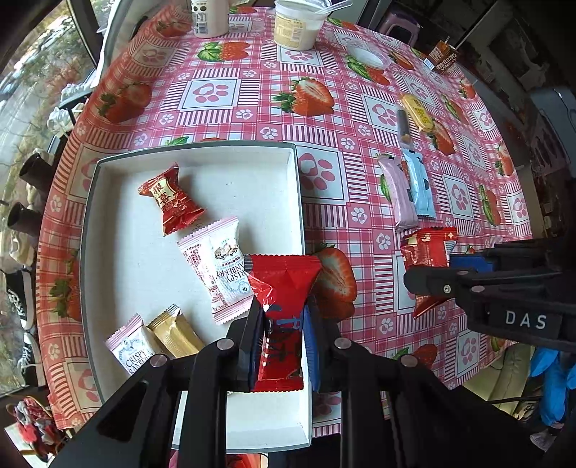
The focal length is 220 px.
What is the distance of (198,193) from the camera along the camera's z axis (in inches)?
7.99

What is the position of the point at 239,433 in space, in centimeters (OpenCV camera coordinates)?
(-4.5, 19.9, 16.7)

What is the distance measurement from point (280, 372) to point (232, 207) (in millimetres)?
153

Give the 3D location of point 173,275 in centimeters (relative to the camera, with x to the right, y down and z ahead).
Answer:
(-10.2, 2.8, 18.8)

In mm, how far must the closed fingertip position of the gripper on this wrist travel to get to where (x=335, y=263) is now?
103

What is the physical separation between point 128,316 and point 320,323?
192mm

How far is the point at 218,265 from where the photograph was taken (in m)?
0.176

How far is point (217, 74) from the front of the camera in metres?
0.239

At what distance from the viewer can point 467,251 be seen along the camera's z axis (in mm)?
255

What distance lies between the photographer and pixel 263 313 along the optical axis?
0.337 ft

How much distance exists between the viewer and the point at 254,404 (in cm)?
17.8

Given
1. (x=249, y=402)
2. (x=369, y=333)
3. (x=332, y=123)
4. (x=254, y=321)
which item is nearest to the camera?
(x=254, y=321)

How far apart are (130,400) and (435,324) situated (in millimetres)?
311

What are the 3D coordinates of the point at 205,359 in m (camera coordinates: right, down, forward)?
(-0.027, 0.040, 0.068)

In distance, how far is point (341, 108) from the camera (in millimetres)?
255

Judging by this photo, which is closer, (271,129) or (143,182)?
(143,182)

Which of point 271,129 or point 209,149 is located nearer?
point 209,149

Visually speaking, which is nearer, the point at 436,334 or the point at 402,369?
the point at 402,369

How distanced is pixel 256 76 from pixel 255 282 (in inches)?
11.57

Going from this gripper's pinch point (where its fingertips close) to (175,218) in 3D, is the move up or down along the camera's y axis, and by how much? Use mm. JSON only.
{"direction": "up", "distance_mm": 58}

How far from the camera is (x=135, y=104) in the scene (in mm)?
209

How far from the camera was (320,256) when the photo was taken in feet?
0.709

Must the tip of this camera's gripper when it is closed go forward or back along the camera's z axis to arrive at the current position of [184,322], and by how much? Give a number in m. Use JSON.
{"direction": "forward", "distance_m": 0.043}

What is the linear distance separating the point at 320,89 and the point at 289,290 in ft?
0.947

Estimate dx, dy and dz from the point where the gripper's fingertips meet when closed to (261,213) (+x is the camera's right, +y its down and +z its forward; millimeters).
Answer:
(-20, -65, 79)

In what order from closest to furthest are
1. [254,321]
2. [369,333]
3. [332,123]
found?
[254,321]
[369,333]
[332,123]

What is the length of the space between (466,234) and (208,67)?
0.470m
